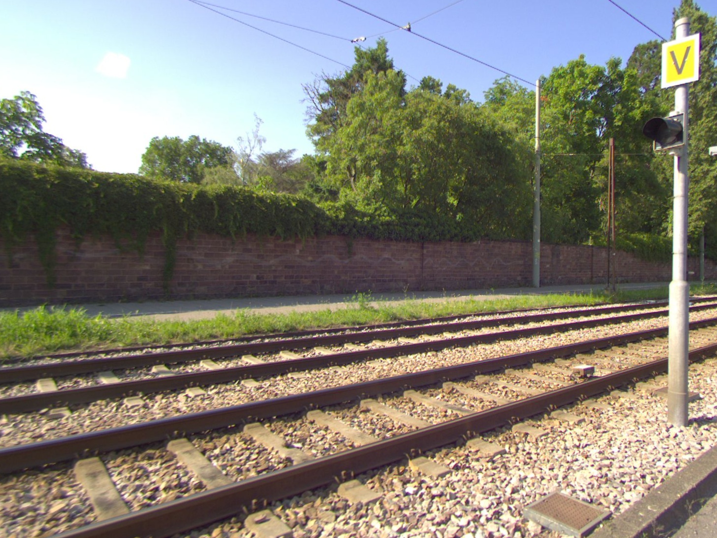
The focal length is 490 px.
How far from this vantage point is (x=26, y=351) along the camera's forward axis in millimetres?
7238

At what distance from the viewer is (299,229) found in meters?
16.0

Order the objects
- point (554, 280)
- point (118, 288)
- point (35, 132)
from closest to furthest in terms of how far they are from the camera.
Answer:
point (118, 288), point (35, 132), point (554, 280)

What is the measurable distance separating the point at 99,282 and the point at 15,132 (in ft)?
19.5

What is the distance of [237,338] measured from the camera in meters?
9.03

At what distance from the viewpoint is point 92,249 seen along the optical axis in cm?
1288

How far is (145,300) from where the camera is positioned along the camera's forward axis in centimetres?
1361

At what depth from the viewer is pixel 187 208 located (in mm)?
13974

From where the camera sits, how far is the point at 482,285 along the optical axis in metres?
22.6

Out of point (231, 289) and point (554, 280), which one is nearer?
point (231, 289)

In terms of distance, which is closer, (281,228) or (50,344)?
(50,344)

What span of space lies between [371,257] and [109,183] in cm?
902

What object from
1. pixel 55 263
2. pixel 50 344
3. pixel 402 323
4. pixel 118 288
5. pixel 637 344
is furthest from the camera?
pixel 118 288

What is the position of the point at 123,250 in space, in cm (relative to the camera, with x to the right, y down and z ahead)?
(-613, -48, 1316)

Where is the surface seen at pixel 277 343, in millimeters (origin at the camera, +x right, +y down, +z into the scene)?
(-1329, 1173, 8114)

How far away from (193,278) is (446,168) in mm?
10023

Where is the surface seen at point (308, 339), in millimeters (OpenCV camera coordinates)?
(-901, 1247, 9045)

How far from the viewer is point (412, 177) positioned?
19.9 m

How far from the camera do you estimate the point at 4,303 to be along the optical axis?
38.6 ft

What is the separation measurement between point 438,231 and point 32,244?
45.0 feet

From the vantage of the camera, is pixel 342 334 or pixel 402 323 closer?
pixel 342 334

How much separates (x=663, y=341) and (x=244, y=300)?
11.0 metres

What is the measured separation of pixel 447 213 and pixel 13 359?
18863 millimetres
